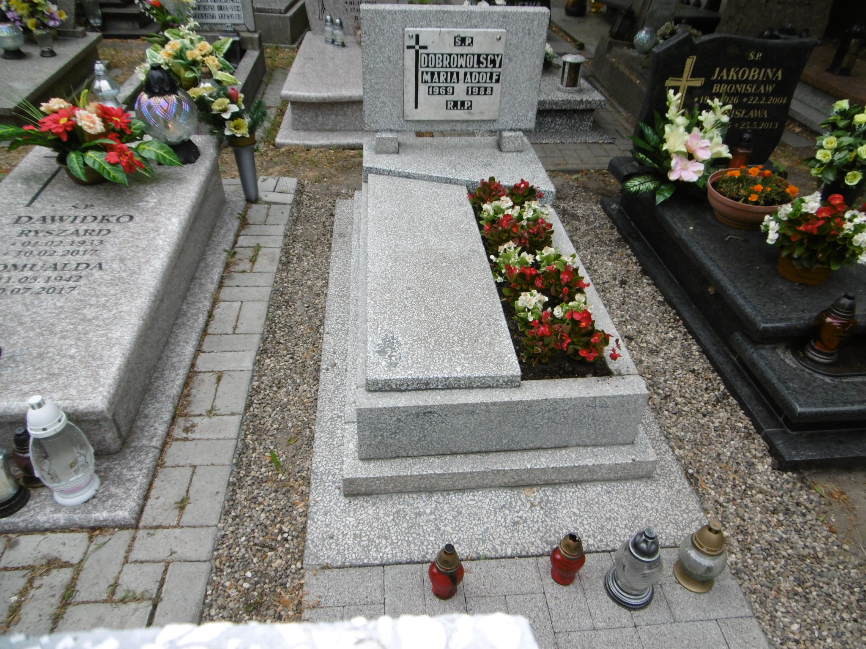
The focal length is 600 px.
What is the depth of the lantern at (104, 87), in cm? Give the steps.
Endpoints: (94, 66), (121, 106)
Physical size ~ 28.3 cm
Size in pixels = sqrt((121 - 94)**2 + (106 - 66)**2) = 48 px
Depth = focal length * physical size / size in pixels = 600 * 28.3 / 48 = 353.8 cm
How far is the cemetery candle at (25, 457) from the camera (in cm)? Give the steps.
Endpoints: (16, 429), (33, 488)
Physical size ~ 16.4 cm
Size in pixels = sqrt((33 - 16)**2 + (488 - 429)**2) = 61 px
Depth = focal length * physical size / size in pixels = 600 * 16.4 / 61 = 161.3 cm
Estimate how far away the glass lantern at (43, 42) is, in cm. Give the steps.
Endpoints: (40, 28), (50, 57)
Physical size ~ 21.0 cm
Size in pixels = sqrt((50 - 40)**2 + (57 - 28)**2) = 31 px
Depth = focal length * physical size / size in pixels = 600 * 21.0 / 31 = 406.5 cm
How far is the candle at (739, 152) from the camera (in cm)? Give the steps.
Endpoints: (749, 132), (736, 168)
Physical size ~ 18.9 cm
Size in pixels = sqrt((749 - 736)**2 + (168 - 132)**2) = 38 px
Depth = focal length * physical size / size in pixels = 600 * 18.9 / 38 = 298.4 cm
